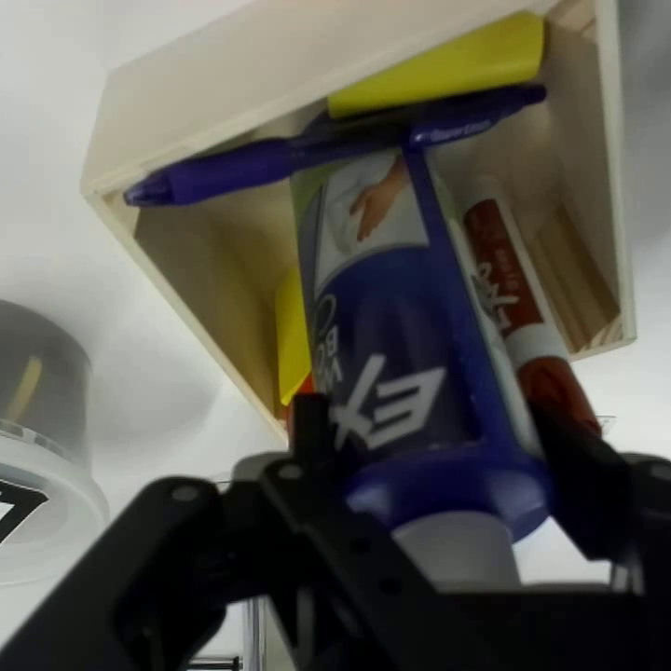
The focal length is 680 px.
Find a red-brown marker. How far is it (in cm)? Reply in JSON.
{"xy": [511, 288], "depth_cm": 20.3}
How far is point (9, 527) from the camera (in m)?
0.274
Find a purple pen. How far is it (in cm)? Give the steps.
Location: (279, 159)
Endpoints: (127, 190), (546, 89)
Span in pixels = √((546 − 127)² + (190 − 89)²) = 431 px
Real span ≈ 12.6 cm
Depth = focal length × real span / span in pixels = 680 × 12.6 / 431 = 19.9 cm
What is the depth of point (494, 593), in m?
0.096
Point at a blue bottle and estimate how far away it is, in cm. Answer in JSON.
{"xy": [390, 354], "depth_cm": 15.4}
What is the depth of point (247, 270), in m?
0.257
